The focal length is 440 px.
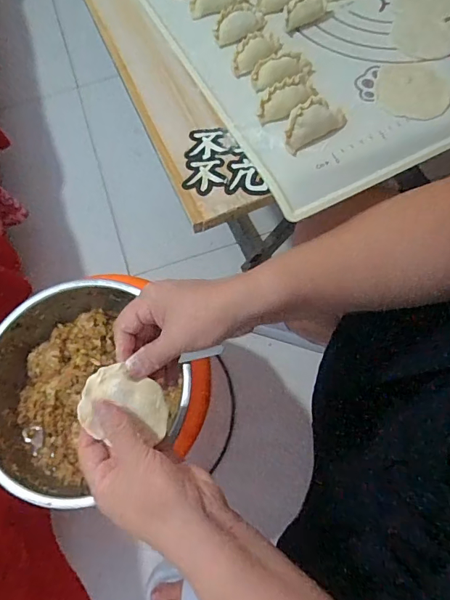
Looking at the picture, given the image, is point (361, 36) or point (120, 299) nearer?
point (361, 36)

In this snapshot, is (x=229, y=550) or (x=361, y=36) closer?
(x=229, y=550)

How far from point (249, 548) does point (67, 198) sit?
99.2cm

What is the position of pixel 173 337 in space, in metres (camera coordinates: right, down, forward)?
(-0.041, 0.028, 0.339)

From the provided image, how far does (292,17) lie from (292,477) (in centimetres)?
69.3

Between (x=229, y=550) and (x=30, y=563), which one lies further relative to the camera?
(x=30, y=563)

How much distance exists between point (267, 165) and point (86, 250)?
0.809 metres

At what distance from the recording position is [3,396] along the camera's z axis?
1.621 feet

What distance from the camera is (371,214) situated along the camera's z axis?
361mm

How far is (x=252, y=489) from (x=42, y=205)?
805 millimetres

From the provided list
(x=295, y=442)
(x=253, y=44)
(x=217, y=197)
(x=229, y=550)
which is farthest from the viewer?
(x=295, y=442)

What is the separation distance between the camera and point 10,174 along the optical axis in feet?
3.331

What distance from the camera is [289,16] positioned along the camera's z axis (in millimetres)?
418

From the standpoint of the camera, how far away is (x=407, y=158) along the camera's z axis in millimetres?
376

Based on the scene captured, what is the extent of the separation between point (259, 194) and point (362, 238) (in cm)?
9.0

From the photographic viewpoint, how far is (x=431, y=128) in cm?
38.3

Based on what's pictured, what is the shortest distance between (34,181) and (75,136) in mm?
158

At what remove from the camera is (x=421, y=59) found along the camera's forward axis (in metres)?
0.406

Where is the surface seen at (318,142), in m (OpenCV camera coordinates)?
(0.081, -0.138, 0.374)

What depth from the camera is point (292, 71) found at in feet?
1.324

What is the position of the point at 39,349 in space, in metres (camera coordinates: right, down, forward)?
(-0.221, 0.057, 0.511)

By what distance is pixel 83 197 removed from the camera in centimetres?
109.7

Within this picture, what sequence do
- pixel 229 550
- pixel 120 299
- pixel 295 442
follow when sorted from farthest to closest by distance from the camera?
pixel 295 442, pixel 120 299, pixel 229 550
